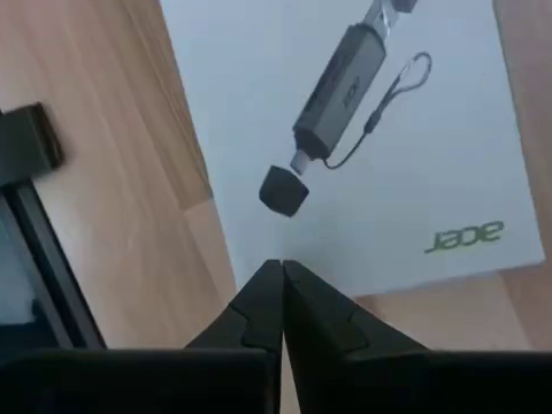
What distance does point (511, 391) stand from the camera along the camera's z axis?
1.50 inches

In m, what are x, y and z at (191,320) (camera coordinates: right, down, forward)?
(-0.031, 0.042, 0.135)

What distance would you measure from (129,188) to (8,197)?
5.2 centimetres

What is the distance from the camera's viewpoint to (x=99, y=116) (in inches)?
5.15

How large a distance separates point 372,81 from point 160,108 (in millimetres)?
71

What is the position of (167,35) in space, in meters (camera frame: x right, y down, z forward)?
(-0.037, -0.058, 0.123)

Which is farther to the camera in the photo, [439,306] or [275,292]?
[439,306]

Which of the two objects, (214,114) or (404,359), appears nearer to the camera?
(404,359)

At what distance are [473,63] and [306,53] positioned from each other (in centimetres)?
4.1

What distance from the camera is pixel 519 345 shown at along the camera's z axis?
120 millimetres

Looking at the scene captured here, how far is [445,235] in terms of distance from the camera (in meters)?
0.103

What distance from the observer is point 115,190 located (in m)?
0.133

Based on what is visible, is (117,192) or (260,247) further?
(117,192)

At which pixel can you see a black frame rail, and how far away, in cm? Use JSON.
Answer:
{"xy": [46, 255], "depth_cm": 13.9}

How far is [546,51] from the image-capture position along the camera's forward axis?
0.109m

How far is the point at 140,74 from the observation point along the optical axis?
4.98 inches

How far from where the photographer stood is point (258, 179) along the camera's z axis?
0.357 ft

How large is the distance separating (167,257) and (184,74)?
6.4 centimetres
